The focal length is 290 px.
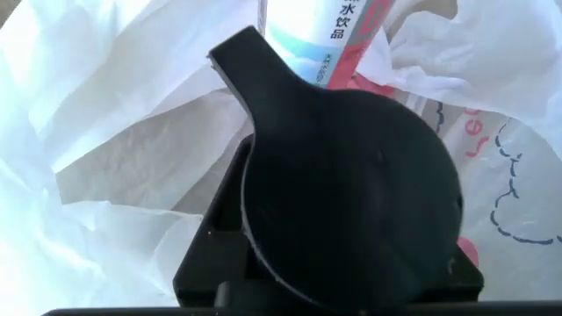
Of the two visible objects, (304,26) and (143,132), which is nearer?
(304,26)

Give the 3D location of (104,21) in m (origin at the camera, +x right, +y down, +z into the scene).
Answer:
(-0.099, -0.075, 0.157)

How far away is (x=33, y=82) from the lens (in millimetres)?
133

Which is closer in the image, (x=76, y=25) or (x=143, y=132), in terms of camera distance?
(x=76, y=25)

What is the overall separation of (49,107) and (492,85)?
0.243 meters

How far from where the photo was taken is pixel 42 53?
0.446 ft

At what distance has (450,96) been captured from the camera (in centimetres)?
19.2

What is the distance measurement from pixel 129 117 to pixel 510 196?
0.240m

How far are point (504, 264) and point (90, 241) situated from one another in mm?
243

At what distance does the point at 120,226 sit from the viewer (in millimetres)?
174

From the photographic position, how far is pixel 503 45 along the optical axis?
15.1cm

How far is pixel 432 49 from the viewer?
0.627 feet

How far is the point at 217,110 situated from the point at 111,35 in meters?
0.075

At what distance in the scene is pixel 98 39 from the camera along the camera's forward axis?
0.155 m

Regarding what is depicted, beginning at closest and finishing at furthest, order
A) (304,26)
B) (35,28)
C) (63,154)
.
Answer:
(304,26) → (35,28) → (63,154)

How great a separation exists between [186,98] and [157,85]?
0.80 inches

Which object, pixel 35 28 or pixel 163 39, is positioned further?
pixel 163 39

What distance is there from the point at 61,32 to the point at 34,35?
1.2cm

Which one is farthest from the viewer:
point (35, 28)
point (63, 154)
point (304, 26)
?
point (63, 154)

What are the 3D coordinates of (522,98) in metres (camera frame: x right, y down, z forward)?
(0.129, -0.031, 0.152)

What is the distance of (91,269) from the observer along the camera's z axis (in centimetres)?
17.1

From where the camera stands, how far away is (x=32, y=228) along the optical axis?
161 millimetres

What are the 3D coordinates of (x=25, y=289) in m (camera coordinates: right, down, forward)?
(-0.138, 0.072, 0.152)
